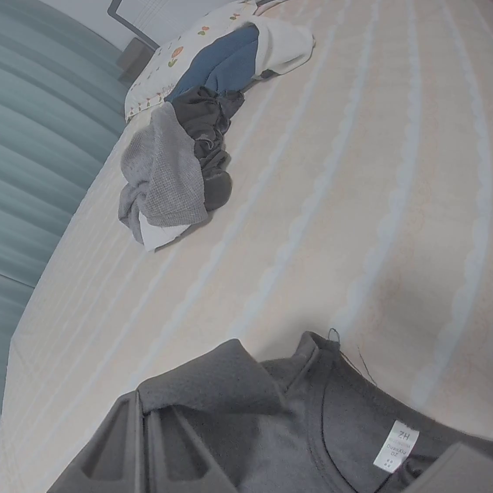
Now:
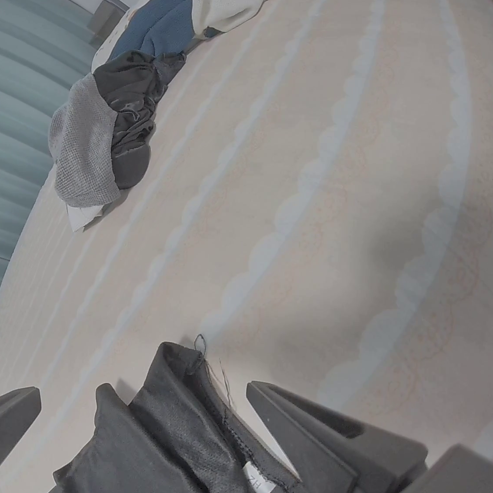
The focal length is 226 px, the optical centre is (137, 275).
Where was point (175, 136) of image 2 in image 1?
[258, 165]
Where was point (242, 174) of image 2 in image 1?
[341, 198]
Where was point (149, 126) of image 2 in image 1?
[225, 155]
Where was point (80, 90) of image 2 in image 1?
[164, 116]
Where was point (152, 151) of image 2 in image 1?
[232, 177]
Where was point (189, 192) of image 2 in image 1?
[290, 213]
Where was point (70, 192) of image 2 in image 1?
[160, 209]
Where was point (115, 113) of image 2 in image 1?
[193, 141]
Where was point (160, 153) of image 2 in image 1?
[244, 179]
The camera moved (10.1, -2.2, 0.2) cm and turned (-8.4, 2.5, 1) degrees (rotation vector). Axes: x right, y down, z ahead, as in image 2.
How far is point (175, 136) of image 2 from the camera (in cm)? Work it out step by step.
Match in image 1: (258, 165)
Lens distortion: too large to triangulate
Estimated depth ≈ 23.9 cm
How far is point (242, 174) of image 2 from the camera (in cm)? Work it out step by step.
Match in image 1: (341, 198)
Lens distortion: too large to triangulate
Estimated depth ≈ 15.2 cm
